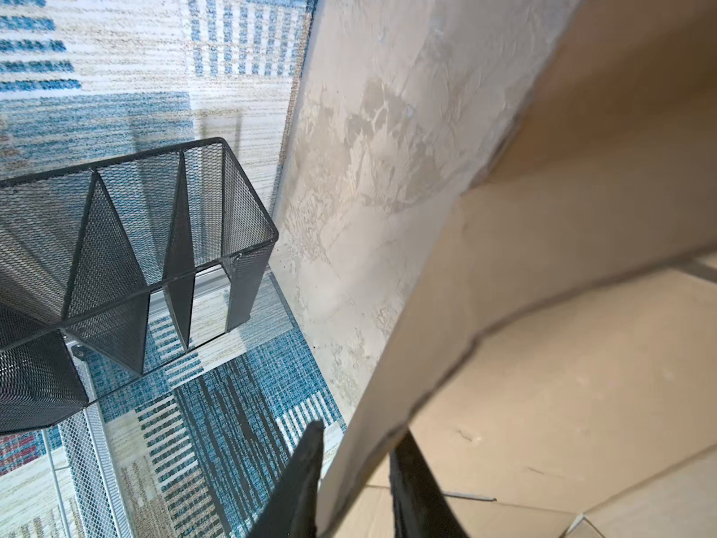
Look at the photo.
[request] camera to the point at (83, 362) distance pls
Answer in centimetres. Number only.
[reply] 50.8
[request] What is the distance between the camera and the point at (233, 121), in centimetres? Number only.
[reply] 35.7
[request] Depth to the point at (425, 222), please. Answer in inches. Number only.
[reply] 9.5
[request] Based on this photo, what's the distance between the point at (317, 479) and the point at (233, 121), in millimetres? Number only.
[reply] 378
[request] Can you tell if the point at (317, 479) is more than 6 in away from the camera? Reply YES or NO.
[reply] NO
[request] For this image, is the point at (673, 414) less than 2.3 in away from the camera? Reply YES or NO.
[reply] NO
